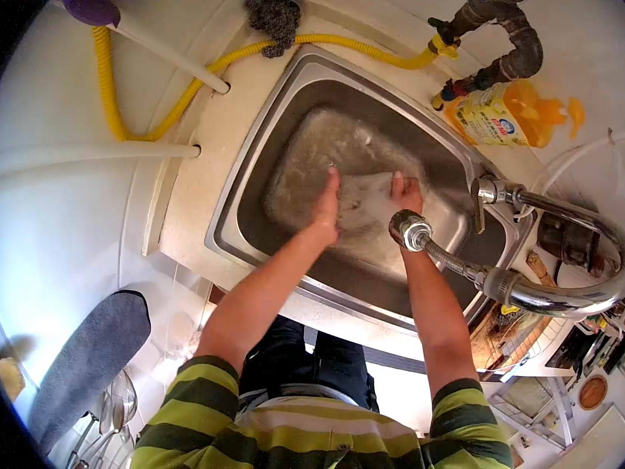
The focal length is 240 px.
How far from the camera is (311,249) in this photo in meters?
0.396

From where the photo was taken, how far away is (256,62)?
344 millimetres

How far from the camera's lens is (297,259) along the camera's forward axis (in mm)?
383

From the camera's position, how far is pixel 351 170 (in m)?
0.599

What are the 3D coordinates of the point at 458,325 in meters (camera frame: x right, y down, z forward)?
(0.238, 0.154, 0.320)

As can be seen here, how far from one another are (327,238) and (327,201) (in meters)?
0.065

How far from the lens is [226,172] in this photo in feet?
1.337

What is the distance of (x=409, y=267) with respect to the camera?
1.379ft

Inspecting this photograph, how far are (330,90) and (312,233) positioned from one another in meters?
0.375

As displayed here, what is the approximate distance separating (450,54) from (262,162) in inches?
18.83

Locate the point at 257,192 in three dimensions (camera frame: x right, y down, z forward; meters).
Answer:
(-0.141, -0.105, 0.593)

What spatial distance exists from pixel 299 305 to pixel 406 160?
1.492ft

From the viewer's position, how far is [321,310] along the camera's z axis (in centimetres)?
49.7

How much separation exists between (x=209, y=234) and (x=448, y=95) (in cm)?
47.1

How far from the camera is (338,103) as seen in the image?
53.0 centimetres

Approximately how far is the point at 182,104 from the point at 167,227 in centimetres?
25.4

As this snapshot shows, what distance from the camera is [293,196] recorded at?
2.053 ft

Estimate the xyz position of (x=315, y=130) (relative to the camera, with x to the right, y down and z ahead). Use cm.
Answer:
(0.3, -26.3, 57.0)
